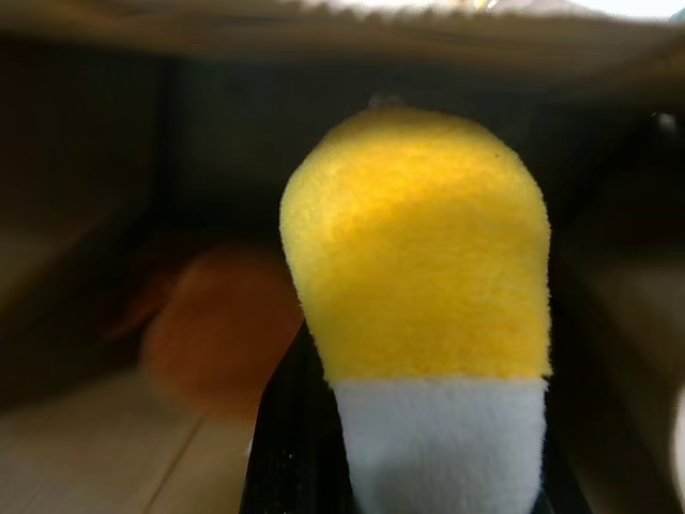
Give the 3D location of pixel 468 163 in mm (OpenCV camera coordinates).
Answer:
(19, -13, 61)

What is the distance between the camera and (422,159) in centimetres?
6.1

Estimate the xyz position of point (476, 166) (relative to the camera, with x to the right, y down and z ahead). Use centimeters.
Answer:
(2.0, -1.3, 6.1)

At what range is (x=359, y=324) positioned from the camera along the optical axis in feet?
0.189

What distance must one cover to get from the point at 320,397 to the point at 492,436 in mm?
24

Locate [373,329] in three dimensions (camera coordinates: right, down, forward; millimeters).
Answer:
(5, 10, 57)

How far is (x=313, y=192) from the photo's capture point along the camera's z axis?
0.211ft

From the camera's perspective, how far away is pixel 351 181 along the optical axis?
61mm

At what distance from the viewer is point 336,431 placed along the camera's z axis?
60 mm

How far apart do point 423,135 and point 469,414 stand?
4.0 cm

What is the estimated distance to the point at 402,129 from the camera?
0.065 m

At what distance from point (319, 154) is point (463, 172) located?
23mm

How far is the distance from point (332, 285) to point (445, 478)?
2.9cm

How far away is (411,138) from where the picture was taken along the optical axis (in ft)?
0.206

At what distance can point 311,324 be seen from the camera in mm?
64

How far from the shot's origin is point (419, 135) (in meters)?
0.063

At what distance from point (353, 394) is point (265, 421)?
0.014 metres
